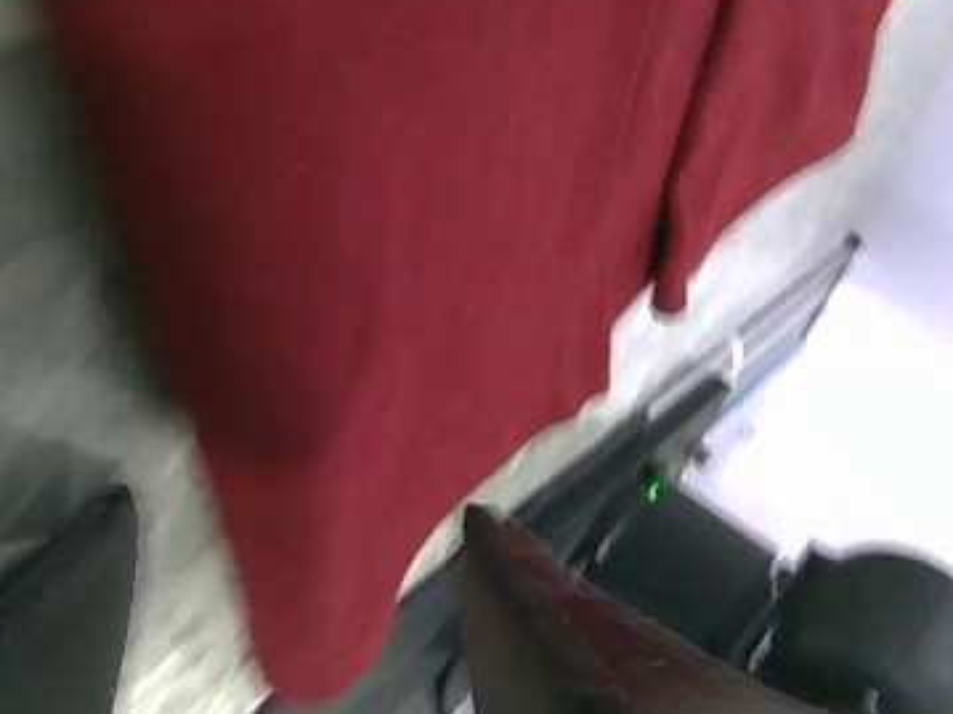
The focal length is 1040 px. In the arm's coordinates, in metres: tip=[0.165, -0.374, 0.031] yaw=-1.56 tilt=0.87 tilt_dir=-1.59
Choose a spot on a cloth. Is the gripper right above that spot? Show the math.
Cloth: pixel (441, 38)
Going straight down, the gripper lands at: (227, 468)
Gap right in the picture ≈ 0.044 m
Gap up in the picture ≈ 0.053 m
Picture right, in the arm's axes = (cos(yaw), sin(yaw)) = (cos(-1.56), sin(-1.56)) = (0.011, -1.000)
Picture up, in the arm's axes = (-sin(yaw), cos(yaw)) = (1.000, 0.011)
Move = gap right × picture right + gap up × picture up = 0.044 × (0.011, -1.000) + 0.053 × (1.000, 0.011) = (0.053, -0.043) m
Target = tip + move = (0.165, -0.374) + (0.053, -0.043) = (0.218, -0.417) m
Distance to move = √(0.053² + (-0.043)²) = 0.068 m
Lined up (within 0.02 m)? 0.068 ≥ 0.02, so no
